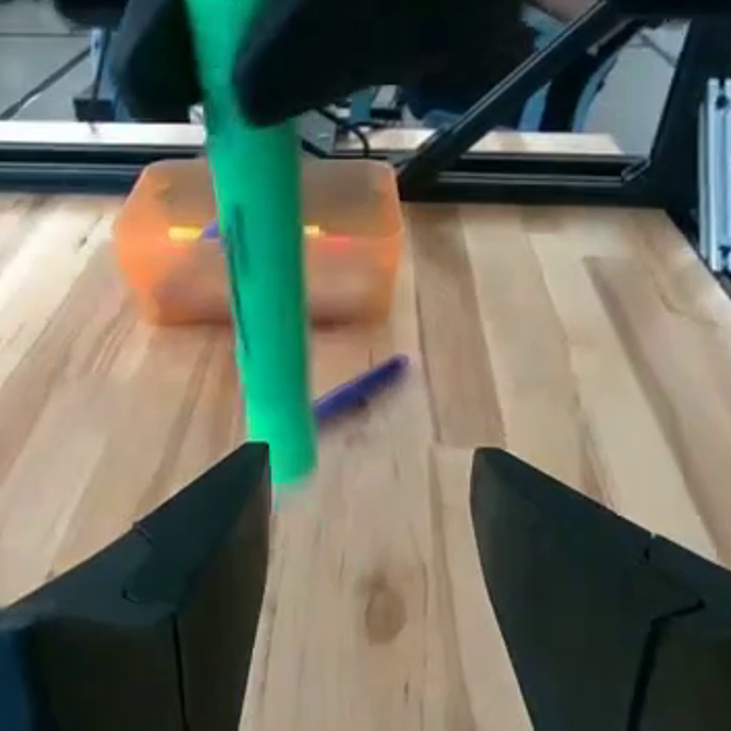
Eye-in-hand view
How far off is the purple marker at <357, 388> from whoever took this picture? 0.398 m.
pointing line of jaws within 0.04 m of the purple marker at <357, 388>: No.
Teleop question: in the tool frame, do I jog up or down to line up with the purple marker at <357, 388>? Down.
